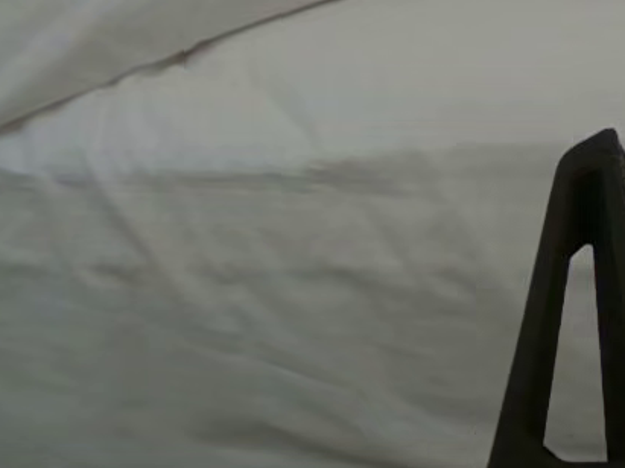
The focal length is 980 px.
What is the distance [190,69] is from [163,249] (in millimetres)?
95

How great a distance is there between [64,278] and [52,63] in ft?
0.351

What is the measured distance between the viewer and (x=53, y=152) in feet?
1.729

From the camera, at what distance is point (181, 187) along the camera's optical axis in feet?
1.672

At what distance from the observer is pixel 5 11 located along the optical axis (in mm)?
521

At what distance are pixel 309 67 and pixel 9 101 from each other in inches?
5.57

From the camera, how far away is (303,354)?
1.730 feet

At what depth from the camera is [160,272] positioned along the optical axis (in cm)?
52.8

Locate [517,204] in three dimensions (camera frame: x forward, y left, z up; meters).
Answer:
(0.463, -0.096, 0.014)

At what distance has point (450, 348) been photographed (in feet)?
1.647

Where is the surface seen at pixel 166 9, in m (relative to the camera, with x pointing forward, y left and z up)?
(0.531, 0.070, 0.114)

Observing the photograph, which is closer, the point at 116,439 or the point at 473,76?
the point at 473,76

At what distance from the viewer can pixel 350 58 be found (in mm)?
522

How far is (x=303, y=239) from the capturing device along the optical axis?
0.500 m

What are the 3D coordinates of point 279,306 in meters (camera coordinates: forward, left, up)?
(0.518, 0.014, -0.036)

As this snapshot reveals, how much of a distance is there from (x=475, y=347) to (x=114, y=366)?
0.191 metres

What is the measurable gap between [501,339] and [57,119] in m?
0.245

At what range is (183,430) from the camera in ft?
1.885

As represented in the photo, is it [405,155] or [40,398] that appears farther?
[40,398]

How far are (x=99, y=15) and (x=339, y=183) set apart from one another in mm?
146

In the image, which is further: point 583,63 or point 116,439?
point 116,439
